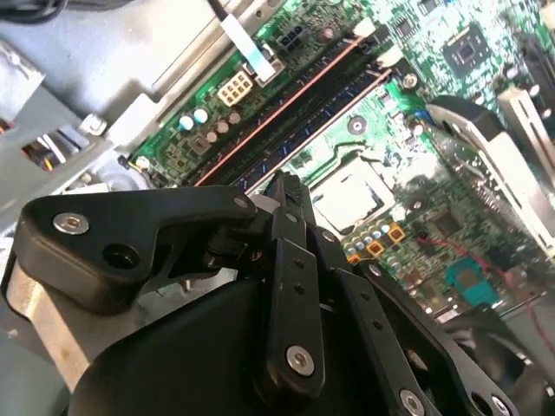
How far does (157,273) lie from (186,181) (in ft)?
0.445

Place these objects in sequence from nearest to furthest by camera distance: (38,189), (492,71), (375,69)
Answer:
1. (38,189)
2. (375,69)
3. (492,71)

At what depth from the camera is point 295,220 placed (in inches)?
4.85

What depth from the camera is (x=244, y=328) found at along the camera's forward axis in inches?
2.82

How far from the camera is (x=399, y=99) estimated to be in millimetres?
207

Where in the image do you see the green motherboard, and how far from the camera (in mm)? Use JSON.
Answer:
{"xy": [416, 173], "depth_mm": 231}

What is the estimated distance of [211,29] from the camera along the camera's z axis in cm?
20.1

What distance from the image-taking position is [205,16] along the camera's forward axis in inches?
7.81

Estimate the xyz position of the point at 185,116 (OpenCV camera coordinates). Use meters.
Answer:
(-0.054, -0.053, 0.201)

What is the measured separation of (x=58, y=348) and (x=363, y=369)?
6.0cm

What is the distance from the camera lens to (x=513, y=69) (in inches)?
7.77

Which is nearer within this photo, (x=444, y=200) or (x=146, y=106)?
(x=146, y=106)

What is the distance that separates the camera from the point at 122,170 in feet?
0.775

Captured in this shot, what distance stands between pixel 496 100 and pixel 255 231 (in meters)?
0.187

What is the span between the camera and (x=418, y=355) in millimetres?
93

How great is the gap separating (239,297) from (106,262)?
0.097 feet

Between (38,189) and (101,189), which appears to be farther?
(101,189)

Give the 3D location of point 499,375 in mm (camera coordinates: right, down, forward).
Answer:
(125, 94, 190)
